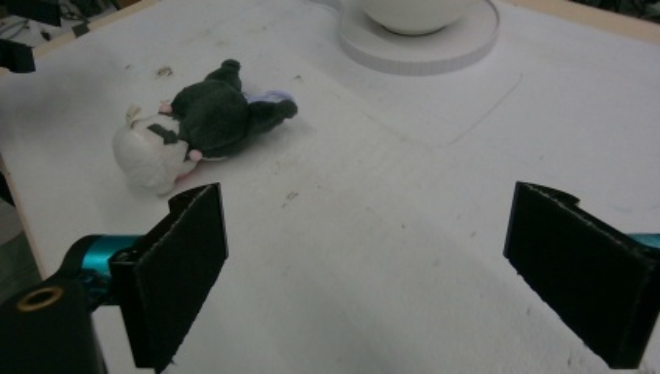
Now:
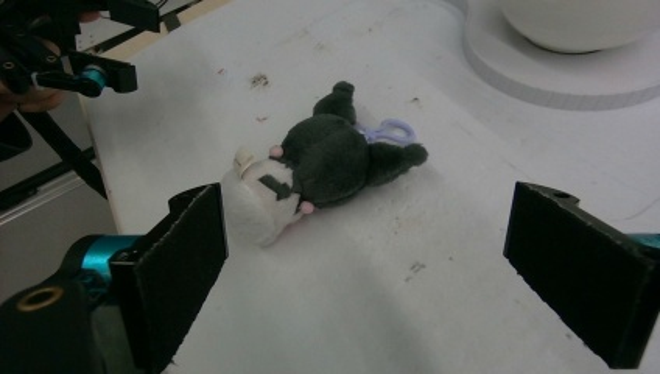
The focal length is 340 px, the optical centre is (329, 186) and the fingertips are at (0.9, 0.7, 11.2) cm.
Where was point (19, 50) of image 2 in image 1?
out of view
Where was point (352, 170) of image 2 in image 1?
[231, 119]
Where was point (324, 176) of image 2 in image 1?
[206, 124]
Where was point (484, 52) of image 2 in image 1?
[351, 37]
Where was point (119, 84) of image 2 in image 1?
[13, 62]
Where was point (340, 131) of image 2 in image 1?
[219, 89]
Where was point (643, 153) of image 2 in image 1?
[462, 101]
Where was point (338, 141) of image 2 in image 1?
[217, 96]
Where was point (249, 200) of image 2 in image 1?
[138, 144]
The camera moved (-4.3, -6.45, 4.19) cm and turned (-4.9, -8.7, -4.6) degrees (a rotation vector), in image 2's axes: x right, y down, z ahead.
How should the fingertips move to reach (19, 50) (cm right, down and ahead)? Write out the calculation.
Match in image 1: out of view, so can't triangulate
Depth by eye ≈ 22.3 cm
Right of the camera ≈ -20.5 cm
Down from the camera ≈ -9.0 cm
From the fingertips = (right, down, depth) - fingertips = (-20.5, -9.0, 22.3) - (0.9, 0.7, 11.2) = (-21.4, -9.7, 11.1) cm
Is that point where the fingertips would close? no
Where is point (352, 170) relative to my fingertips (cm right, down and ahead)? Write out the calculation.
Match in image 1: (231, 119)
Lens distortion: small
With the camera's turn undone = (231, 119) rotated by (4.9, 8.7, 4.6) degrees = (290, 85)
Shift in y = 85 - 170 = -85 px
Pixels from centre = 85 - 186 = -101 px
Depth = (focal length × move down - pixels from centre × move ahead) / shift = (340 × (-6.45) - (-101) × 4.19) / (-85) = (-2193 - (-423.19)) / (-85) = -1769.81 / (-85) = 20.8 cm
Right of the camera = (x - centre x) × depth / focal length = (352 - 329) × 20.8 / 340 = 1.4 cm
Down from the camera = (y - centre y) × depth / focal length = (170 - 186) × 20.8 / 340 = -1.0 cm
From the fingertips = (right, down, depth) - fingertips = (1.4, -1.0, 20.8) - (0.9, 0.7, 11.2) = (0.5, -1.7, 9.6) cm
Is that point where the fingertips would close? no
